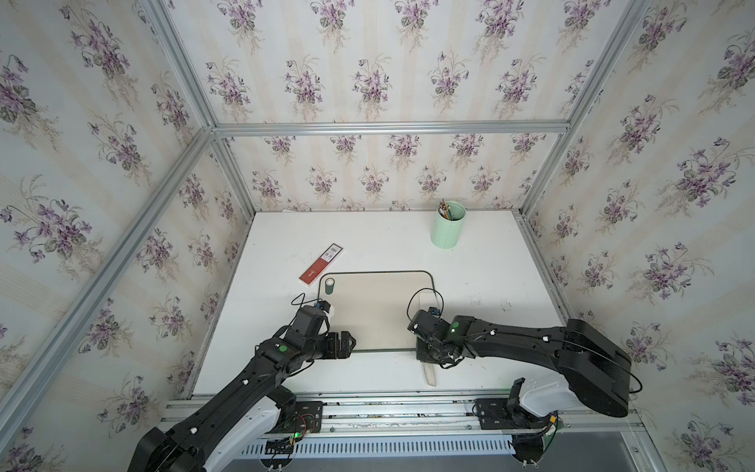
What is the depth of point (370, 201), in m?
1.237
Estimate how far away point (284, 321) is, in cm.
65.8
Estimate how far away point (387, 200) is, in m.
1.242
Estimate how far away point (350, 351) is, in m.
0.743
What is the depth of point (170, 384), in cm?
78.2
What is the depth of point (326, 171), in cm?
113.8
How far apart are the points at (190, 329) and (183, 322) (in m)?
0.043
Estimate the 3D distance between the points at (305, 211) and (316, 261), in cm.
31.0
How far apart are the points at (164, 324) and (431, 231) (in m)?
0.911
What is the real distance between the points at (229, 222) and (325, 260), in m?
0.408
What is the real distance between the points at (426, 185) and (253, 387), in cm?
93.0
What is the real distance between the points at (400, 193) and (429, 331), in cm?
68.0
